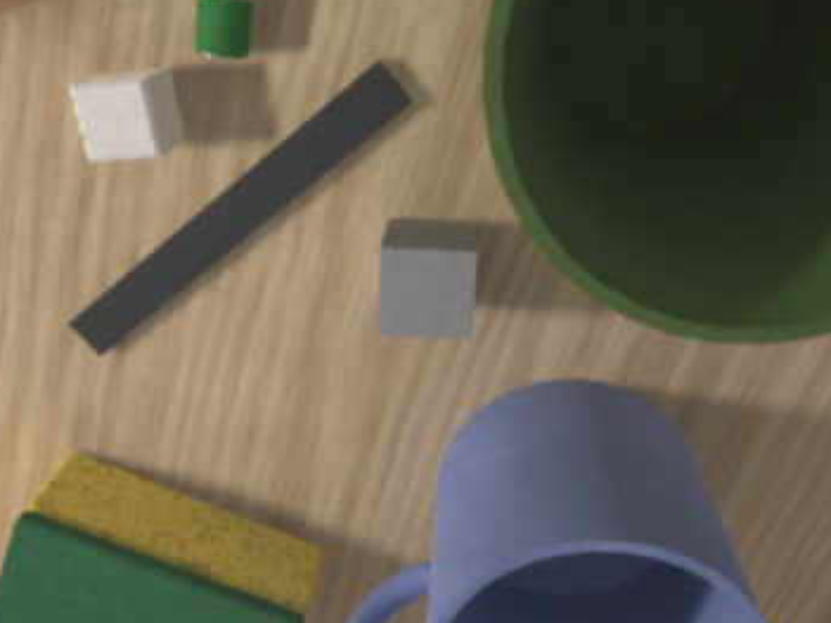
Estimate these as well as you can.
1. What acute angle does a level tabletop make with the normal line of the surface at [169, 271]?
90°.
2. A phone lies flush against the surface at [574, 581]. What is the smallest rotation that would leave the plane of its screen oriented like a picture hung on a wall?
89°.
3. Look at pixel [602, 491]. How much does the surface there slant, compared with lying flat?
90°.
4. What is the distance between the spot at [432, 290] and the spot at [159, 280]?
0.087m.
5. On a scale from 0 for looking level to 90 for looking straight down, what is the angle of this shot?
65°.
